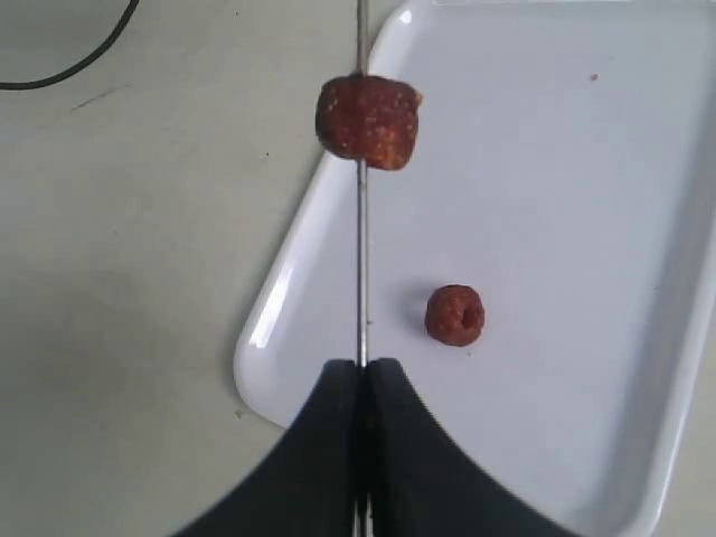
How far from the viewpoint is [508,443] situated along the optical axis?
22.0 centimetres

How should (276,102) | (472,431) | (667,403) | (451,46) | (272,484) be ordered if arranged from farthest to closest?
(276,102) → (451,46) → (472,431) → (667,403) → (272,484)

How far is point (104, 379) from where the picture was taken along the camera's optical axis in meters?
0.324

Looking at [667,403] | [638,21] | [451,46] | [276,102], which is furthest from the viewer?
[276,102]

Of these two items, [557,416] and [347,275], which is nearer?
[557,416]

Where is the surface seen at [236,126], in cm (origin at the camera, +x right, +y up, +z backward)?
(-7.8, 7.8, -36.2)

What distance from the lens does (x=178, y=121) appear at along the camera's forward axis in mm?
390

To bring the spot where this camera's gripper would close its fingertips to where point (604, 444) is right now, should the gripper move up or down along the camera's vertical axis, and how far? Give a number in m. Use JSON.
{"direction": "down", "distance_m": 0.040}

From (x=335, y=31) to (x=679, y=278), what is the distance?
250mm

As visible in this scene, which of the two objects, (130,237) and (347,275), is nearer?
(347,275)

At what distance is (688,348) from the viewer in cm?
20.2

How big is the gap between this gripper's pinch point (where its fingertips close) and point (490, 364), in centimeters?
12.9

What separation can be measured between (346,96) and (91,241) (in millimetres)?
323

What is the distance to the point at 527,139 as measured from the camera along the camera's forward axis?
0.886 feet

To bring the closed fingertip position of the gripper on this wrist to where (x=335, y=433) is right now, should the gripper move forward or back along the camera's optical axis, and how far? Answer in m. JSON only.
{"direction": "back", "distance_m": 0.034}

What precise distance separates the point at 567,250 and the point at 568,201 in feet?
0.077

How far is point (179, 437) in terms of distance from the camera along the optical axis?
0.941 feet

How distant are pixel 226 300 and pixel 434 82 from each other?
6.62 inches

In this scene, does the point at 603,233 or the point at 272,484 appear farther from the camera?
the point at 603,233

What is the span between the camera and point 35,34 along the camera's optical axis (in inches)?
20.64

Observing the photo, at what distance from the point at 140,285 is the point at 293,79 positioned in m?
0.162

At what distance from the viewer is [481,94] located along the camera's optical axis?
0.291m

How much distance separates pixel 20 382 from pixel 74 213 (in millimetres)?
119

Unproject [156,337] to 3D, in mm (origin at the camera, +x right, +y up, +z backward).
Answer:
(-115, -53, -320)

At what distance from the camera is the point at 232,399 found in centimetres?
28.3

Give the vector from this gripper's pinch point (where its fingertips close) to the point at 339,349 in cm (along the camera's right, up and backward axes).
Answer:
(-0.9, -1.6, -14.6)

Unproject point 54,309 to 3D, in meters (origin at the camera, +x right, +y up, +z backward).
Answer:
(-0.198, -0.041, -0.365)
